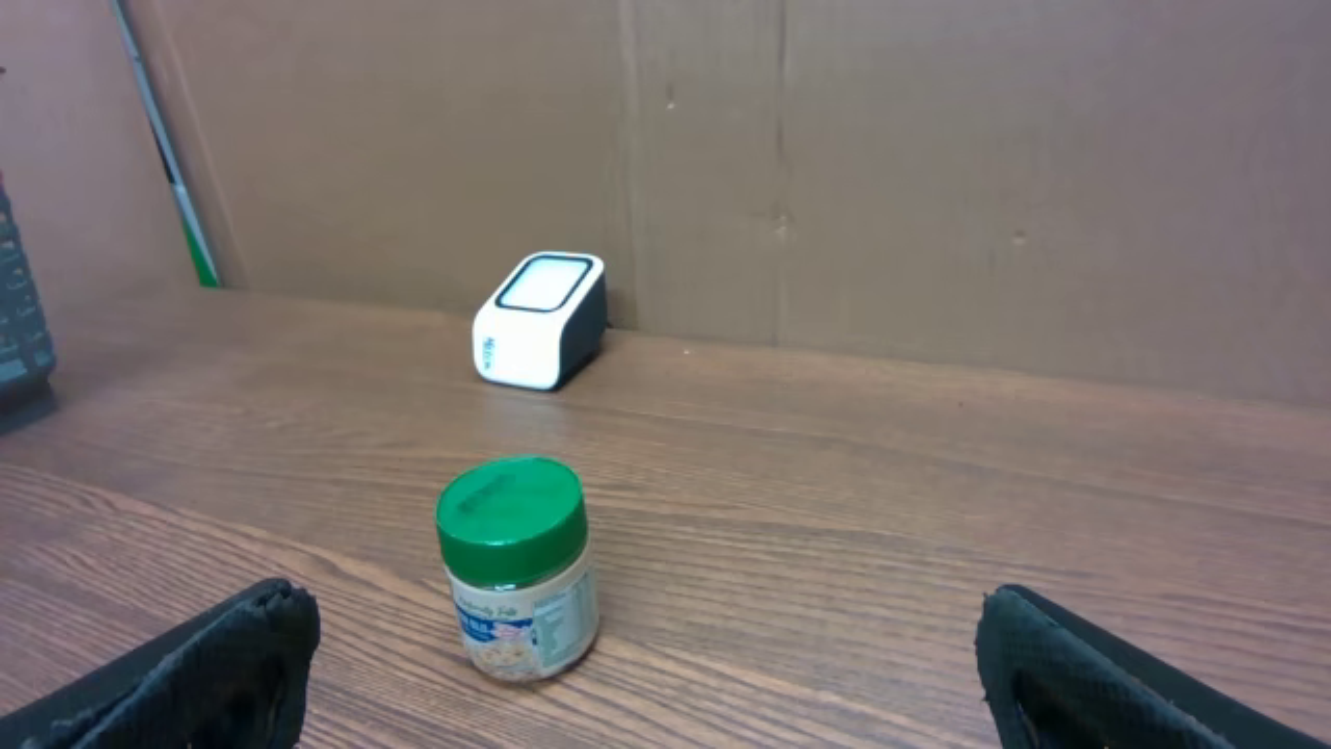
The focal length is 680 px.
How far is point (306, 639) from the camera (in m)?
0.095
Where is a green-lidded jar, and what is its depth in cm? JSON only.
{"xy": [510, 512], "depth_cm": 29.2}
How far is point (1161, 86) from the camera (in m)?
0.461
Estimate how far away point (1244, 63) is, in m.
0.440
